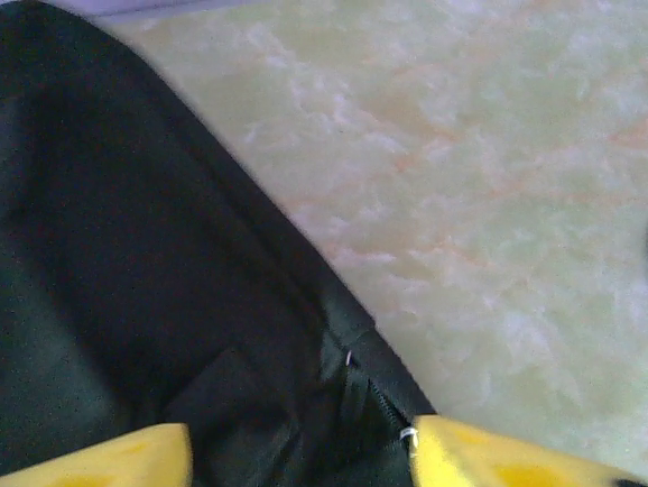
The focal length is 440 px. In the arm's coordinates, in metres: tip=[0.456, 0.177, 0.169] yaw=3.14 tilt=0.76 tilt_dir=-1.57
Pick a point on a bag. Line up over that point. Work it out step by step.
Bag: pixel (123, 286)
Where the gripper would land: (303, 428)
Offset right in the picture ≈ -0.090 m
Offset up in the picture ≈ 0.071 m
Picture right, in the arm's axes = (cos(yaw), sin(yaw)) = (cos(3.14), sin(3.14)) = (-1.000, 0.002)
Picture up, in the arm's axes = (-sin(yaw), cos(yaw)) = (-0.002, -1.000)
Move = offset right × picture right + offset up × picture up = -0.090 × (-1.000, 0.002) + 0.071 × (-0.002, -1.000) = (0.090, -0.071) m
Target = tip + move = (0.456, 0.177) + (0.090, -0.071) = (0.546, 0.106) m
Length of the move = √(0.090² + (-0.071)²) = 0.115 m
Lined up before the move (within 0.02 m)? 0.115 ≥ 0.02, so no
